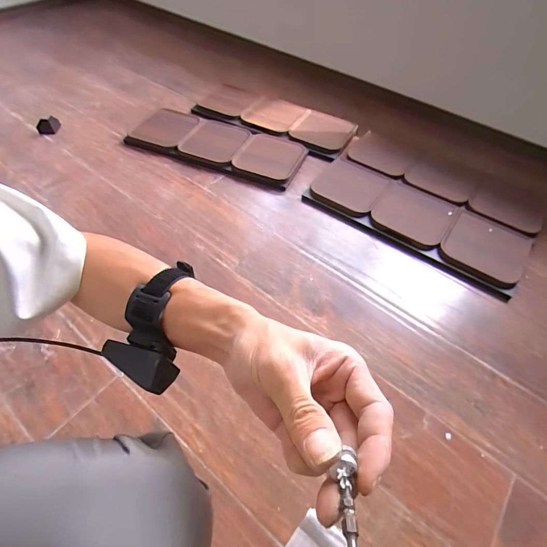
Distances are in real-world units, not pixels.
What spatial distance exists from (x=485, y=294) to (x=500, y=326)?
7.9 cm

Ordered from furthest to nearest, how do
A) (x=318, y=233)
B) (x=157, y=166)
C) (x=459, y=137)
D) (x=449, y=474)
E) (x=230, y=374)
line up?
(x=459, y=137), (x=157, y=166), (x=318, y=233), (x=449, y=474), (x=230, y=374)

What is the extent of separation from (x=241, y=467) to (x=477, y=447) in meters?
0.414

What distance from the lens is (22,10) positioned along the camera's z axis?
169.4cm

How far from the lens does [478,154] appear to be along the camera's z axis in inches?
39.24

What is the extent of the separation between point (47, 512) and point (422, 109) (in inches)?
57.47

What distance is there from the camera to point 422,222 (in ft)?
2.751

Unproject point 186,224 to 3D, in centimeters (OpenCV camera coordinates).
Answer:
(-23.5, -13.3, 88.2)

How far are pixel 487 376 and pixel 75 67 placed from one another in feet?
5.647

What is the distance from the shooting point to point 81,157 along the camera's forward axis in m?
1.032

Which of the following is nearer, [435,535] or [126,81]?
[435,535]

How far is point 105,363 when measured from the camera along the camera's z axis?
0.649 meters

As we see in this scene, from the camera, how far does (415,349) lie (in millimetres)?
679

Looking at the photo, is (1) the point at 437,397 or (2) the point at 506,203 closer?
(1) the point at 437,397

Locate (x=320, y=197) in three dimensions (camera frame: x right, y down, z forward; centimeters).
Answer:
(13.1, -21.4, 92.0)

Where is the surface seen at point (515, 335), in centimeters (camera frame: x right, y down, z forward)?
(51.3, 13.2, 69.4)

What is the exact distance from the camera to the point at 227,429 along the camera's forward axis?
584 mm

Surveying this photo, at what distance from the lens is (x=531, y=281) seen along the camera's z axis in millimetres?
768

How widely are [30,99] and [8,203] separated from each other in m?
1.204

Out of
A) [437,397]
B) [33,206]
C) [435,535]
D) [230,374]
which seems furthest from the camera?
[437,397]

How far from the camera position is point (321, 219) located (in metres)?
0.897

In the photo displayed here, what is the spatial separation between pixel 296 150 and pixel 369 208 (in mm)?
303

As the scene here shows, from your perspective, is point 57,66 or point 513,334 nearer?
point 513,334
